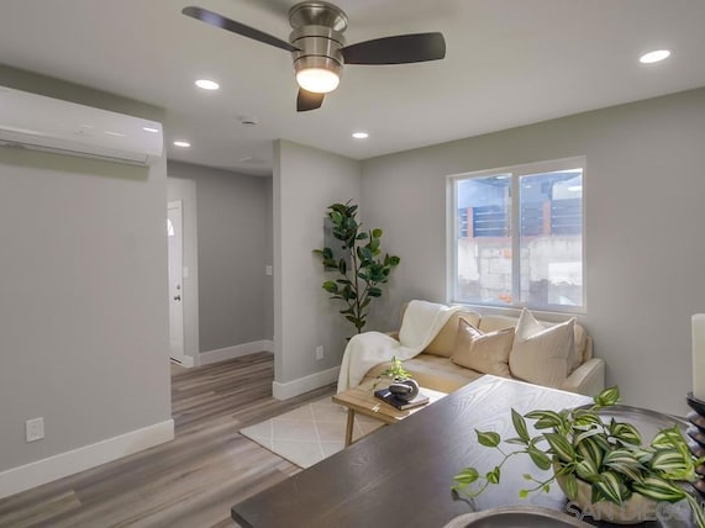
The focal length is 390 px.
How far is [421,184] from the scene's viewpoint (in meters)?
4.12

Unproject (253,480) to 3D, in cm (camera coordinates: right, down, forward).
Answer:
(-62, 135, 247)

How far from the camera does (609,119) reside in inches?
115

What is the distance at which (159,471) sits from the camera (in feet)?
8.48

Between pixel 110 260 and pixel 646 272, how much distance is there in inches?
148

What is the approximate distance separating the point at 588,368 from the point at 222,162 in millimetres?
4278

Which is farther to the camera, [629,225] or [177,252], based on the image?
[177,252]

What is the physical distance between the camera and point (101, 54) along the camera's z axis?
7.06ft

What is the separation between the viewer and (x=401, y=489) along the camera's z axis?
2.97ft

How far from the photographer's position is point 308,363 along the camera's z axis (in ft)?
13.3

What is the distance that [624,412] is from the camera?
1201 mm

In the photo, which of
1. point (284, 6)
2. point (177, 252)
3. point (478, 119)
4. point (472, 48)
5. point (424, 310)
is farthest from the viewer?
point (177, 252)

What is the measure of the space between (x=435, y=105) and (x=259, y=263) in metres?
3.52

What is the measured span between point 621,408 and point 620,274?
2080 millimetres

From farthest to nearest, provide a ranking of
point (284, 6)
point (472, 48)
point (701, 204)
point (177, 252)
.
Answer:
point (177, 252)
point (701, 204)
point (472, 48)
point (284, 6)

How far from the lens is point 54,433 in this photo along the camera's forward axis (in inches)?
97.9

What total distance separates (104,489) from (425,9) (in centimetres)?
317

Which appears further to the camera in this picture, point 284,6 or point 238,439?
point 238,439

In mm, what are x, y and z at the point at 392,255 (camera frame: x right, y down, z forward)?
(446, -90, 4390)

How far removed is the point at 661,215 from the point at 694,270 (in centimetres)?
43

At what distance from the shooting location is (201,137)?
3.70 metres

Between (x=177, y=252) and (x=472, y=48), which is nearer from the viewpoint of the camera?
(x=472, y=48)

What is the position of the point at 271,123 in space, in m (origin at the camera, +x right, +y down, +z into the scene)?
(-0.68, -1.18, 3.32)
